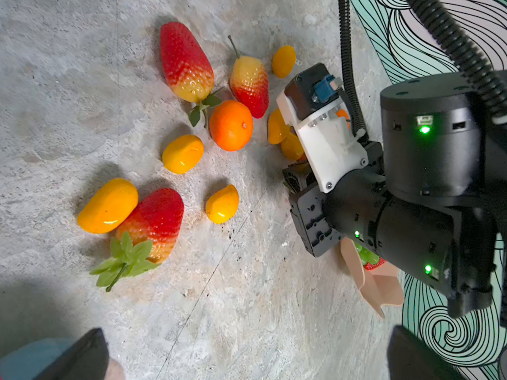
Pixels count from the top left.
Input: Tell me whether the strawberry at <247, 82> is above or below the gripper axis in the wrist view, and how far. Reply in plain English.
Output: Approximately 3.2 centimetres up.
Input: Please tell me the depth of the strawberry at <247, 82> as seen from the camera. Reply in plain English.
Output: It's about 27.8 centimetres away.
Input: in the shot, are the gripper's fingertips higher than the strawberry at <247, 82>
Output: No.
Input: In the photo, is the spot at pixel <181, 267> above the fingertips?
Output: Yes.
